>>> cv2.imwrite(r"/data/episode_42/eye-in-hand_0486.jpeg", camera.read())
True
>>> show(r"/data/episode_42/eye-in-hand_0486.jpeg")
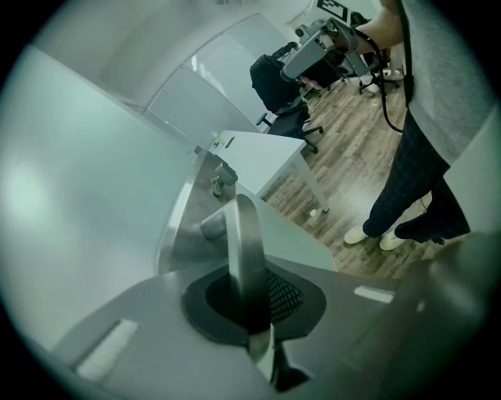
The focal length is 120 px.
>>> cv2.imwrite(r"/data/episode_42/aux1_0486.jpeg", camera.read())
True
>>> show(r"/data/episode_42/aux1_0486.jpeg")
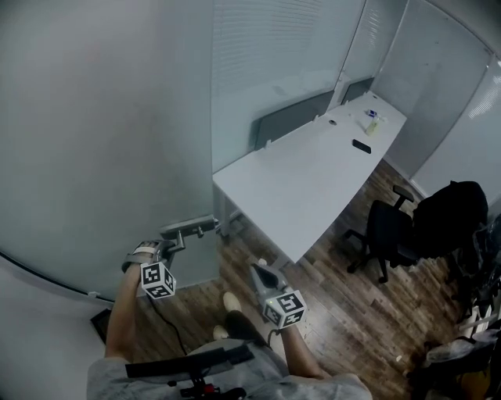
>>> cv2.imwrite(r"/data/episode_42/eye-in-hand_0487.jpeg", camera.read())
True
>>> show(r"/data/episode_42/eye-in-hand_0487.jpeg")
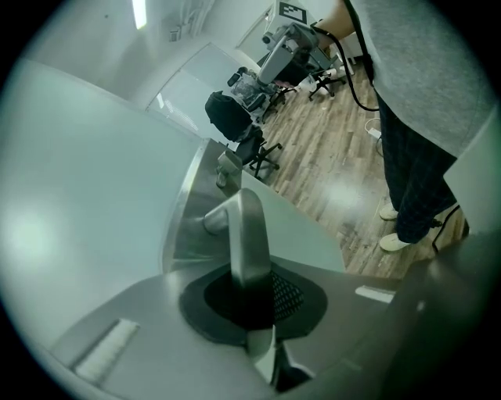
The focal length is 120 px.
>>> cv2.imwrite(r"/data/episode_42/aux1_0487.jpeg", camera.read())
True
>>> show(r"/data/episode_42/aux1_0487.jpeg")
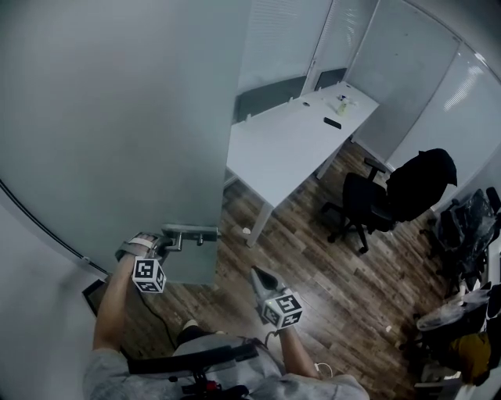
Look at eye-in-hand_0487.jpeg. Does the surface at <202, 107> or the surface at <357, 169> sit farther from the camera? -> surface at <202, 107>
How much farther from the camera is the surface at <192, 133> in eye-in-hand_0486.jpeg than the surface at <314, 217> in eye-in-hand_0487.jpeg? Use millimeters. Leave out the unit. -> 1056
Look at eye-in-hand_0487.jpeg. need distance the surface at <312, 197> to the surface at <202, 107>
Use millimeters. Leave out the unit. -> 2789
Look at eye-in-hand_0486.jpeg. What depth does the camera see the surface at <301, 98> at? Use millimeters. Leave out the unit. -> 873
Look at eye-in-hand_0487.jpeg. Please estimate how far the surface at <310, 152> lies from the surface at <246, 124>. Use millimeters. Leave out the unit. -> 811
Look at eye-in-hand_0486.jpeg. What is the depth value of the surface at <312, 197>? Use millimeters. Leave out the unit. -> 975
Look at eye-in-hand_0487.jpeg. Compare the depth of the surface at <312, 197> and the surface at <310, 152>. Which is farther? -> surface at <310, 152>
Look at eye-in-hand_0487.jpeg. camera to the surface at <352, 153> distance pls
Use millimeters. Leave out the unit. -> 784
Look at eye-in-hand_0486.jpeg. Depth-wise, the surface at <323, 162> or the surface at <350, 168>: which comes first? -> surface at <350, 168>
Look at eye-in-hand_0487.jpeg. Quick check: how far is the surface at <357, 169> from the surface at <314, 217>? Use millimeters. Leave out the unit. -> 518
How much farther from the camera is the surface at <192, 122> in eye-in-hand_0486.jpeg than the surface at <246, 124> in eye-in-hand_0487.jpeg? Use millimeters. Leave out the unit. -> 562
